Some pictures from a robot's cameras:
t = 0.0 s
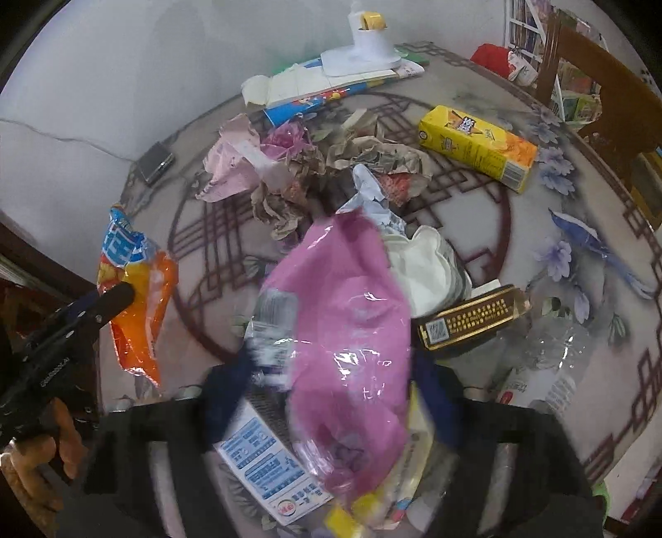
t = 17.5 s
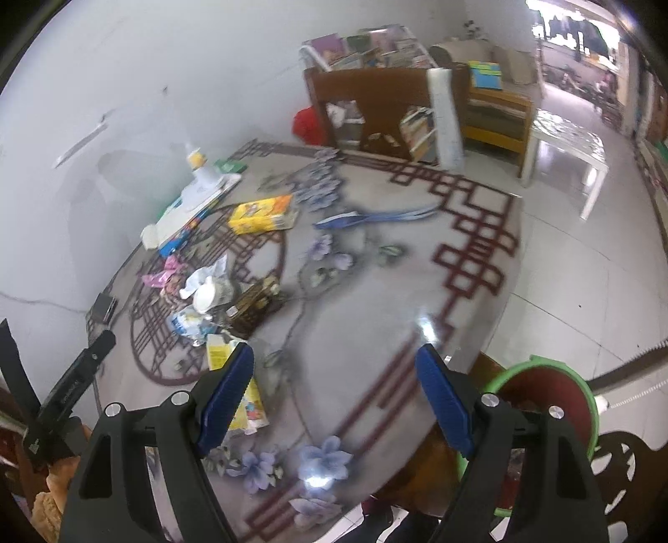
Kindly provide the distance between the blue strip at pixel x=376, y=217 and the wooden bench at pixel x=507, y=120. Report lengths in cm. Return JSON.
{"result_cm": 159.8}

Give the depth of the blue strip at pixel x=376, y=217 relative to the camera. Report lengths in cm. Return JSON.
{"result_cm": 40.7}

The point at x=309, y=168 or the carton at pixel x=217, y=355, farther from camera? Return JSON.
{"result": "point at x=309, y=168"}

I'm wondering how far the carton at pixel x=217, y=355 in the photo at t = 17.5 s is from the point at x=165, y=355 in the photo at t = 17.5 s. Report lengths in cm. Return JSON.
{"result_cm": 17.8}

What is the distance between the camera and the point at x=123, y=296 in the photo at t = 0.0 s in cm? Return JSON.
{"result_cm": 13.6}

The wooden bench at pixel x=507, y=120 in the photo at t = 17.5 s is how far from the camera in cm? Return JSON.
{"result_cm": 113.9}

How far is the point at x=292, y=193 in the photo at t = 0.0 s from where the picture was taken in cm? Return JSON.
{"result_cm": 20.9}

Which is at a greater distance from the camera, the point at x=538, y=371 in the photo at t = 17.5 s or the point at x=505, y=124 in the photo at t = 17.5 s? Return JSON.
{"result": "point at x=505, y=124 in the photo at t = 17.5 s"}

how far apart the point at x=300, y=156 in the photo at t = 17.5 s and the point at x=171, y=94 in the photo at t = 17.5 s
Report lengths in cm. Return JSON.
{"result_cm": 51.3}

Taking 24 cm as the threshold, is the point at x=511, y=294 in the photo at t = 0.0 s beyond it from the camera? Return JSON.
{"result": false}

